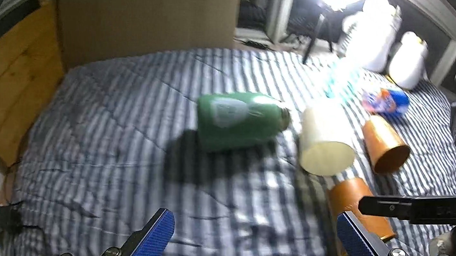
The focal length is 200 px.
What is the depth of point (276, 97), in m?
0.379
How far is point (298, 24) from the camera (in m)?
0.552
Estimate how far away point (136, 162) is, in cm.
25.2
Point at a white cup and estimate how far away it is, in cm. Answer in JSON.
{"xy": [327, 152], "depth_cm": 24.6}
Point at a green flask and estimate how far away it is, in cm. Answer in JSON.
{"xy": [232, 121], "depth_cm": 24.0}
